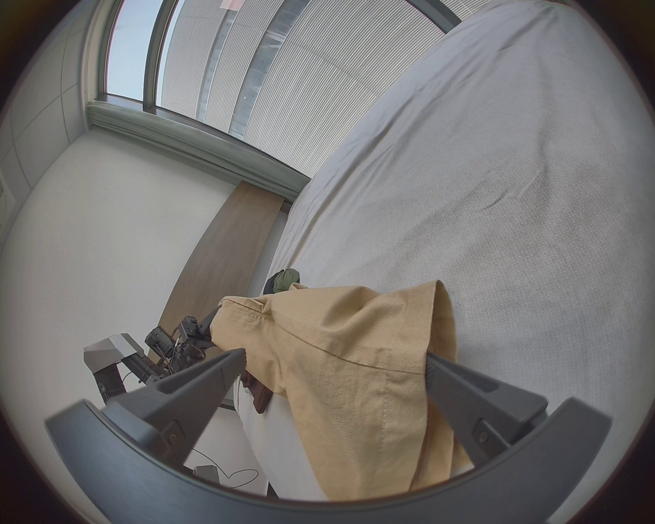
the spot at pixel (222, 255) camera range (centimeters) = 99.2
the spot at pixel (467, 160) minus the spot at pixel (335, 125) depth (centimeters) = -80.6
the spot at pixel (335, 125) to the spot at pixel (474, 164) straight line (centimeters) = 113.1
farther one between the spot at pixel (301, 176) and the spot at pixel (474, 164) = spot at pixel (301, 176)
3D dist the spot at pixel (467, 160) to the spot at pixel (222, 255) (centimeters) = 116.7
